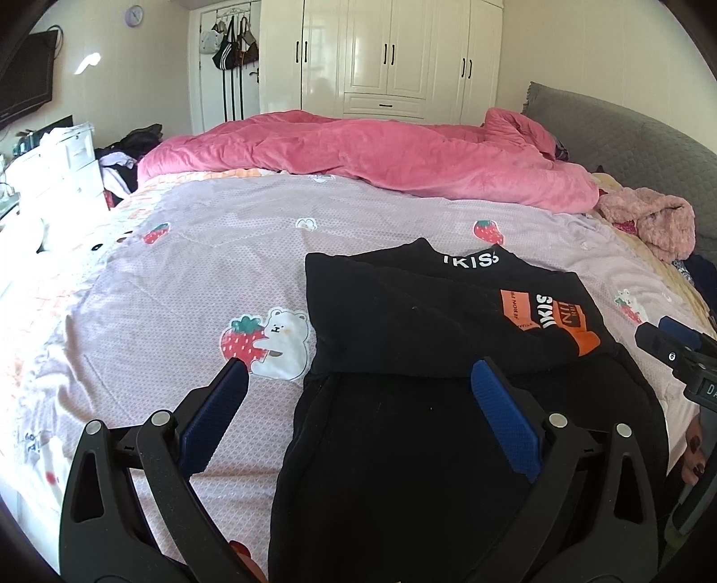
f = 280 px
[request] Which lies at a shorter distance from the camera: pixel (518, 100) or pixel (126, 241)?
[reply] Pixel (126, 241).
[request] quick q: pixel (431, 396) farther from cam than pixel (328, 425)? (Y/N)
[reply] Y.
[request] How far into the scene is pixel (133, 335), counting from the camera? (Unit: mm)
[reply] 231 mm.
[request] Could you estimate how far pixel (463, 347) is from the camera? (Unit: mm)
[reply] 233 mm.
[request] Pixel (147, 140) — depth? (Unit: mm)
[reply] 1362 mm.
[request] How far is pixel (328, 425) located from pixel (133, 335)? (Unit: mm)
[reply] 241 mm.
